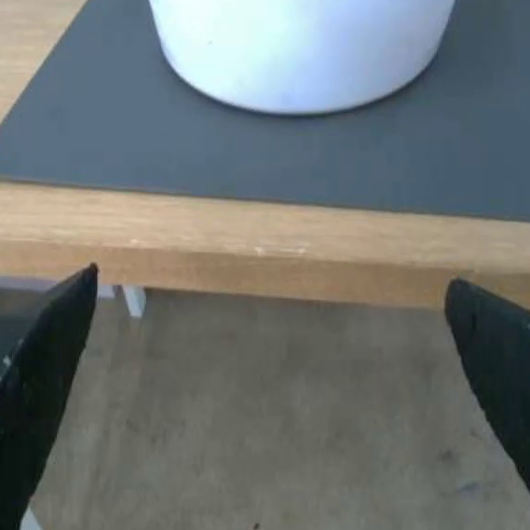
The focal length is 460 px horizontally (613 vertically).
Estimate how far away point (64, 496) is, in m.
0.950
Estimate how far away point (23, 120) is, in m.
0.268
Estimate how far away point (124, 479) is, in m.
0.967
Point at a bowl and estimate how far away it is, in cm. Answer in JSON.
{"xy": [301, 33], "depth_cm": 21.8}
